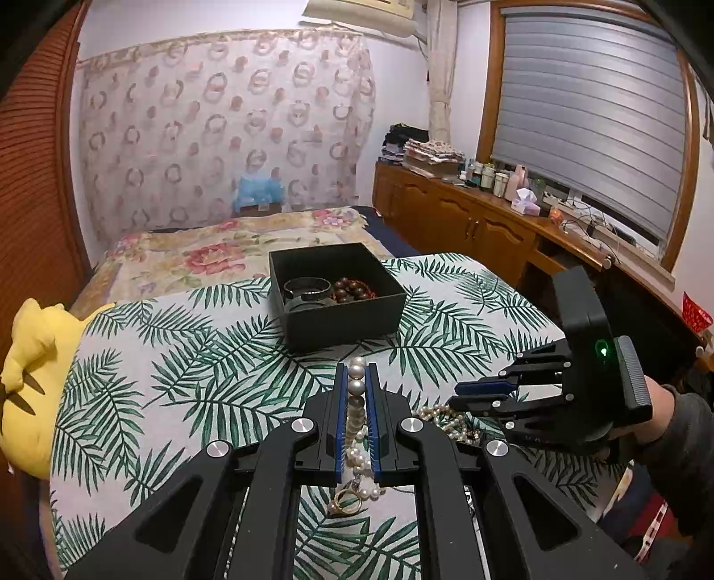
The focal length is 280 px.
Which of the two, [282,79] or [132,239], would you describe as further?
[282,79]

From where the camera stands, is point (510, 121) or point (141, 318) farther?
point (510, 121)

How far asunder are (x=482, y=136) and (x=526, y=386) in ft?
6.524

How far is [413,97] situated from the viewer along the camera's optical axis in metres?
1.850

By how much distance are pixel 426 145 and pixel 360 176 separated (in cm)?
69.7

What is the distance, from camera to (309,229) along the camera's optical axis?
4.275ft

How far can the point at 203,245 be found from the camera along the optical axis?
108.9 centimetres

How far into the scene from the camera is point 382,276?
32.9cm

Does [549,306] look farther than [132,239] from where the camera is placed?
Yes

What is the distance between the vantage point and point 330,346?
0.293 metres

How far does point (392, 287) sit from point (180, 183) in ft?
6.533

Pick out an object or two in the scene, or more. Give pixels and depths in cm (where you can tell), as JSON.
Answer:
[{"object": "dark bangle", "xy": [308, 288]}, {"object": "yellow plush", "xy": [31, 379]}, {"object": "floral cover", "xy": [223, 250], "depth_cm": 107.0}, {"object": "brown wooden bead bracelet", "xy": [353, 288]}]

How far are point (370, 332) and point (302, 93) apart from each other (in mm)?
2064

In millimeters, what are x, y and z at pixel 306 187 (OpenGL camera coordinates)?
(-394, 920, -2008)

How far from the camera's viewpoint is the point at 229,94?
1.344 m

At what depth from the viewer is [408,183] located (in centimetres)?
186.5

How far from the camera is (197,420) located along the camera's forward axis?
0.198 meters

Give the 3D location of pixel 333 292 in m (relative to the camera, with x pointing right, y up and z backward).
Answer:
(-0.030, 0.014, -0.351)
